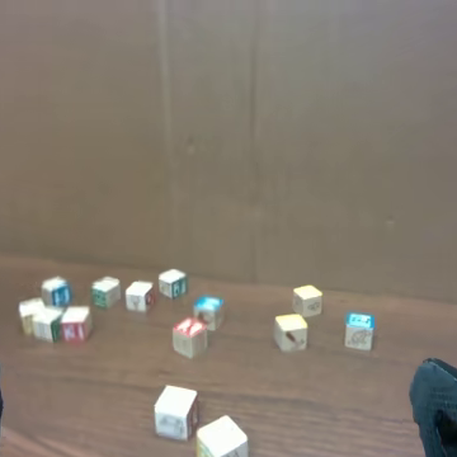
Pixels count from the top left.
Looking at this wrist-camera photo, should the end effector go up or down to be pointed right at the cube seen at 175,405?
down
Determine the left-right offset of the cube seen at 175,405 from the fingertips. Give it in centimetres.
left by 3.7
How far away from the viewer does the cube seen at 175,405 sit in centimetres? Digits only.
36.2
